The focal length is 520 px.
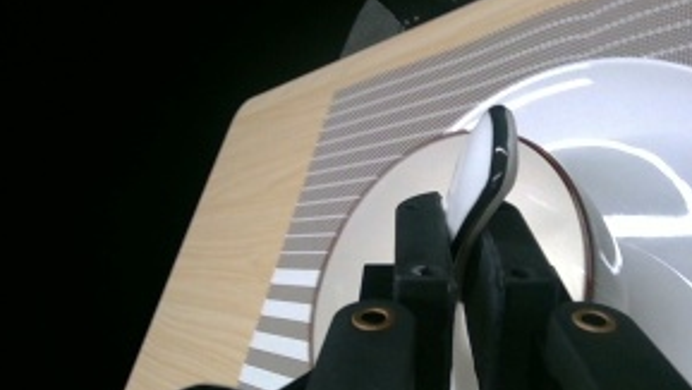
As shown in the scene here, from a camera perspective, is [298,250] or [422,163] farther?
[298,250]

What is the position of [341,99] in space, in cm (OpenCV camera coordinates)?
(-0.3, -7.6, 41.6)

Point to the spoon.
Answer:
(487,180)

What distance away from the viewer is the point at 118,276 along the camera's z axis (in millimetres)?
1068

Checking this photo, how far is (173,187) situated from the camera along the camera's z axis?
1.143 meters

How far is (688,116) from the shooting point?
0.183 metres

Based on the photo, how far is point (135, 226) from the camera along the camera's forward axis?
1.092 m

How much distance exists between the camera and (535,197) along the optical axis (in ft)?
0.501

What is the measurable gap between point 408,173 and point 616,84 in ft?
0.314

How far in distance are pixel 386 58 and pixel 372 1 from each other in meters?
1.221

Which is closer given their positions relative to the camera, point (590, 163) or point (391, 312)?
point (391, 312)

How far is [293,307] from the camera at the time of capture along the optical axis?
34.6cm

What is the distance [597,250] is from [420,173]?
0.267ft

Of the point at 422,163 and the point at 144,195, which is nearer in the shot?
the point at 422,163

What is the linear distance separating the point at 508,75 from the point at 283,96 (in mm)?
275

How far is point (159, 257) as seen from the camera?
1115 millimetres

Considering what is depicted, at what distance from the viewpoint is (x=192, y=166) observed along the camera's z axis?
1.174 m

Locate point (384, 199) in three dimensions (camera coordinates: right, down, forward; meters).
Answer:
(0.016, 0.002, 0.209)
